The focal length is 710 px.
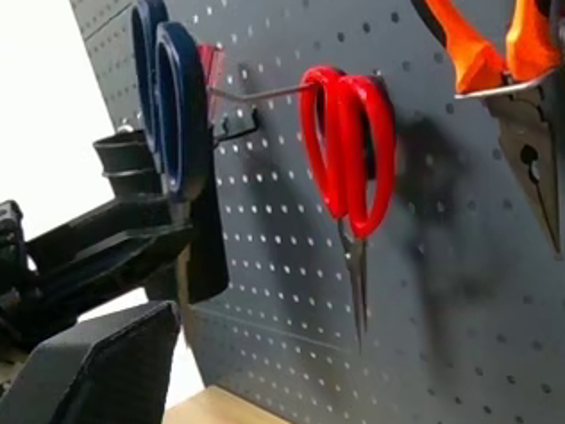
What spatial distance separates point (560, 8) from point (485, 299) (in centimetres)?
15.4

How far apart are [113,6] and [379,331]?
410 mm

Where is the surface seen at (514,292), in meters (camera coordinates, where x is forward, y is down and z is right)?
(0.335, 0.039, 0.114)

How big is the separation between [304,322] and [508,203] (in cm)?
26.8

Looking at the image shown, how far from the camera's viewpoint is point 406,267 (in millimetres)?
404

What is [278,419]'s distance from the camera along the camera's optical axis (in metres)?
0.670

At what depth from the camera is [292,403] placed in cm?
63.2

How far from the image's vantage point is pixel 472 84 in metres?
0.266

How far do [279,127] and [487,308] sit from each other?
0.629ft

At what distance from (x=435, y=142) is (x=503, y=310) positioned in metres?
0.091

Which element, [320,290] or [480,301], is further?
[320,290]

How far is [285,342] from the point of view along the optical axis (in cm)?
60.4

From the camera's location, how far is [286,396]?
0.640m

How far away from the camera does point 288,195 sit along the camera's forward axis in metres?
0.503

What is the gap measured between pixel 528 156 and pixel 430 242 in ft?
0.357

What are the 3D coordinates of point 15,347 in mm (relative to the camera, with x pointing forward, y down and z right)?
(318, 60, -116)

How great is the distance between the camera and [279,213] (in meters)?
0.523

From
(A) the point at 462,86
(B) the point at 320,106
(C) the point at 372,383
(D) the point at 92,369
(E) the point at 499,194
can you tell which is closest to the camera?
(D) the point at 92,369

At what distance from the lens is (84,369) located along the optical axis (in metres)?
0.075

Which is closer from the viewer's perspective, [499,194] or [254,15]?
[499,194]

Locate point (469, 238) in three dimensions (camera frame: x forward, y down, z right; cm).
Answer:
(34.8, 1.3, 9.4)

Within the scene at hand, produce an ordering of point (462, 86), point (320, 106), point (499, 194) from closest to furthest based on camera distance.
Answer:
point (462, 86)
point (499, 194)
point (320, 106)

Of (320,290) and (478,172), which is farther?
(320,290)
